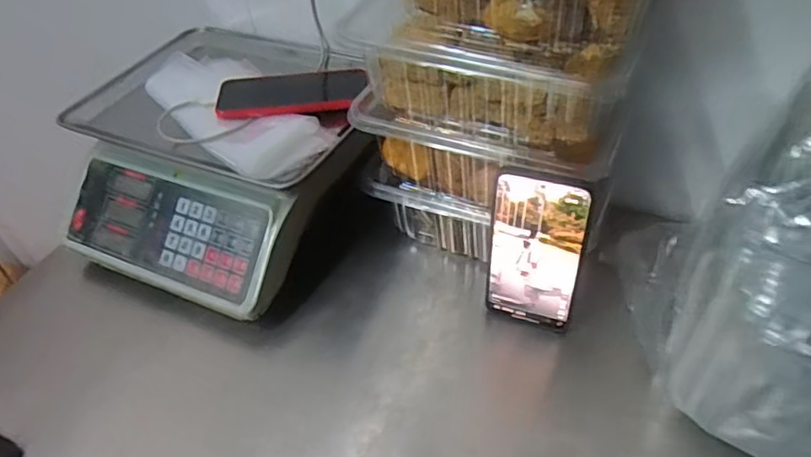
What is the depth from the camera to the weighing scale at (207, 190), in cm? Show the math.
Opposite edges: (58, 124), (344, 126)
Physical span across the line of sight ≈ 32.9 cm
Apparent span = √((344 - 58)² + (126 - 124)²) = 286 px
Focal length ≈ 590 px
Distance = focal length × physical span / apparent span = 590 × 32.9 / 286 = 67.9 cm
